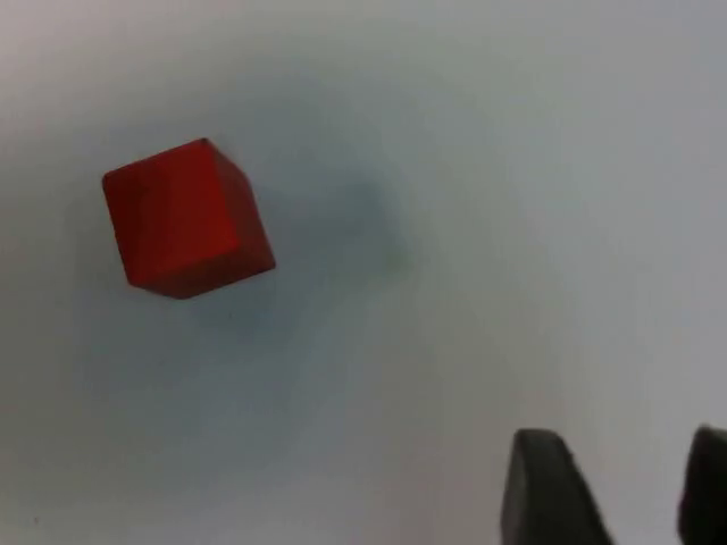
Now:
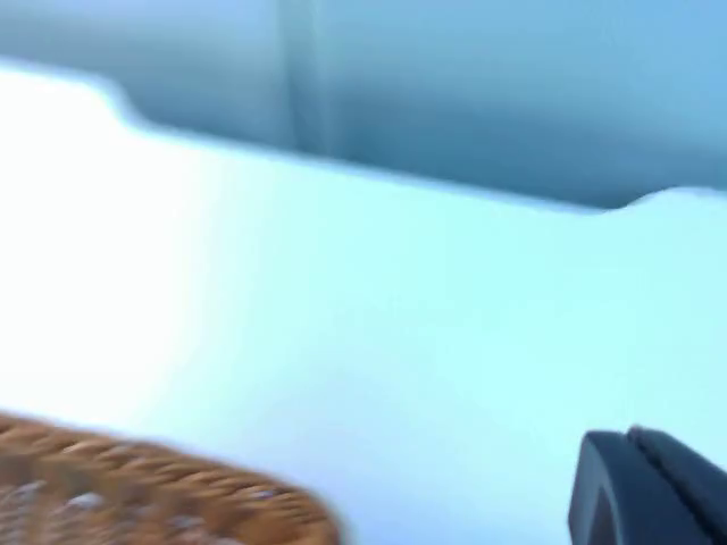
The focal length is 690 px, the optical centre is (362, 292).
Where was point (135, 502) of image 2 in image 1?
out of view
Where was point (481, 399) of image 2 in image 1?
out of view
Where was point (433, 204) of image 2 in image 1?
out of view
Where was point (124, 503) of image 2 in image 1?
out of view
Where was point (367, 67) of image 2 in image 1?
out of view
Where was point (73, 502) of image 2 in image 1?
out of view
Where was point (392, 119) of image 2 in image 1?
out of view
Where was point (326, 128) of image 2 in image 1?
out of view
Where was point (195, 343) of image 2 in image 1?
out of view
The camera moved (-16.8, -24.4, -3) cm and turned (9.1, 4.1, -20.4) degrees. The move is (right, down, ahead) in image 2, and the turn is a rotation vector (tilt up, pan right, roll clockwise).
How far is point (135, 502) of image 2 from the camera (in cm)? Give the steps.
Match in image 1: out of view, so can't triangulate
Depth by eye: about 38.0 cm
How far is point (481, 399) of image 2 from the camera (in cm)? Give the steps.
Match in image 1: out of view, so can't triangulate
Depth by eye: about 43.4 cm
